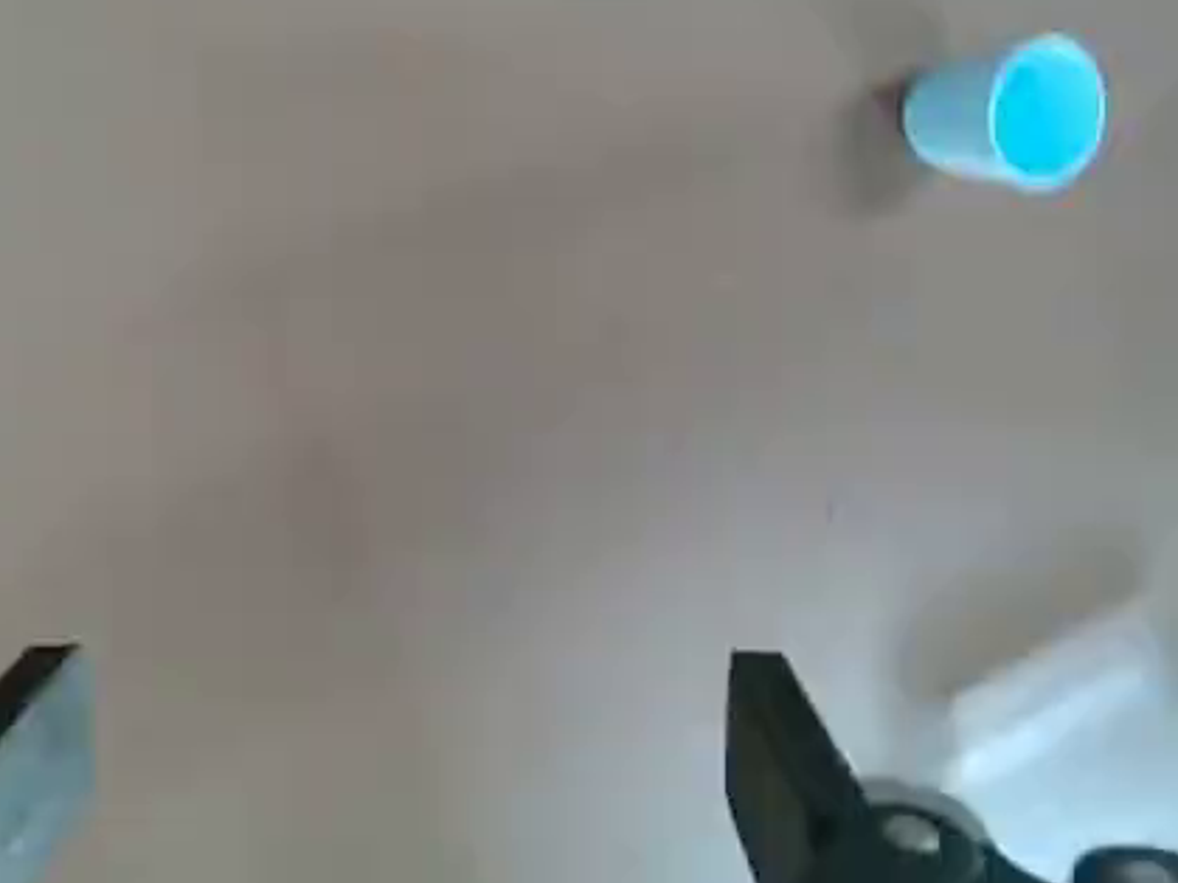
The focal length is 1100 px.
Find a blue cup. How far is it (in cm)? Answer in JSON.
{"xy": [1013, 111], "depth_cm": 61.1}
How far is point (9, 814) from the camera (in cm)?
12.1
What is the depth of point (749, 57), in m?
0.607
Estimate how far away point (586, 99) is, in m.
0.579
